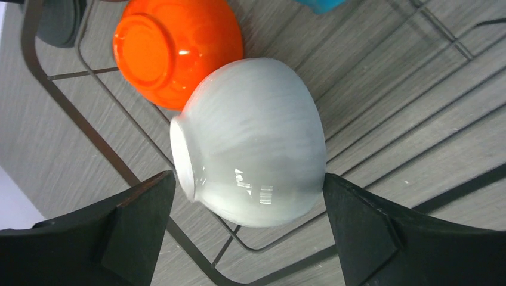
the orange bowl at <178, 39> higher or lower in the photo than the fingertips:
higher
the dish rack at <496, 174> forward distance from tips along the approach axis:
2.4 cm
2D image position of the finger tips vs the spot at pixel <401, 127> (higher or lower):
lower
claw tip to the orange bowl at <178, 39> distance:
10.9 cm
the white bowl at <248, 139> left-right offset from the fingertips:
0.1 cm right
